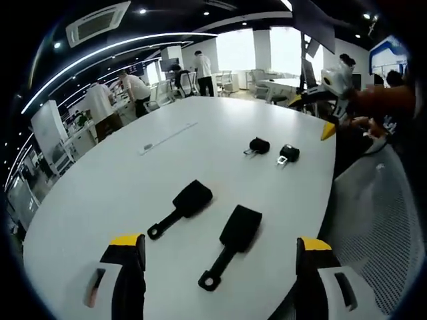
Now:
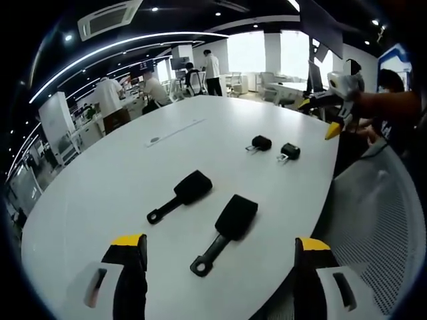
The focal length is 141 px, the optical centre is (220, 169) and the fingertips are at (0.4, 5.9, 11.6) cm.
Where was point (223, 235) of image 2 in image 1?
[229, 248]
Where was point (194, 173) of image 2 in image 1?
[193, 183]
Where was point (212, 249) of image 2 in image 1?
[218, 263]
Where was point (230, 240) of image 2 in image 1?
[236, 252]
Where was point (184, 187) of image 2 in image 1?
[183, 199]
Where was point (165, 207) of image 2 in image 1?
[165, 221]
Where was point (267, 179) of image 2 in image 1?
[268, 184]
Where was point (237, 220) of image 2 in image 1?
[242, 232]
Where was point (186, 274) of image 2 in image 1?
[194, 289]
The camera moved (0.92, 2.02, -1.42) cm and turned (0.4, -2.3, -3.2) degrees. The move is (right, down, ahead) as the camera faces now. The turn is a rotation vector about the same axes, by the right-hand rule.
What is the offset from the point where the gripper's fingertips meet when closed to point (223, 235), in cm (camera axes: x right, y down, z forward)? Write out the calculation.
In image 1: (229, 248)
Lens distortion: too large to triangulate
Depth by eye ≈ 21.3 cm
Right of the camera ≈ 0.5 cm
Down from the camera ≈ 10.8 cm
Offset = (right, down, depth) − fingertips = (0.5, 10.8, 21.3) − (0.4, 5.9, 11.6) = (0.1, 4.9, 9.7) cm
Would closing now pinch that exact spot? no
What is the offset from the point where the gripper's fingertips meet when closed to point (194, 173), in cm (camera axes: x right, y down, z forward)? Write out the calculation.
In image 1: (193, 183)
Lens distortion: small
Without the rotation = (193, 183) rotated by (-0.4, 2.3, 3.2) degrees = (198, 183)
Parallax in y = 183 − 173 = 10 px
Pixels from centre = 183 − 169 = 14 px
Depth = (focal length × move down − pixels from centre × move ahead) ÷ parallax = (141 × 2.02 − 14 × (-1.42)) ÷ 10 = (284.82 − (-19.88)) ÷ 10 = 304.7 ÷ 10 = 30.5 cm
Right of the camera ≈ -5.7 cm
Down from the camera ≈ 0.7 cm
Offset = (right, down, depth) − fingertips = (-5.7, 0.7, 30.5) − (0.4, 5.9, 11.6) = (-6.1, -5.2, 18.9) cm
Would closing now pinch that exact spot? no
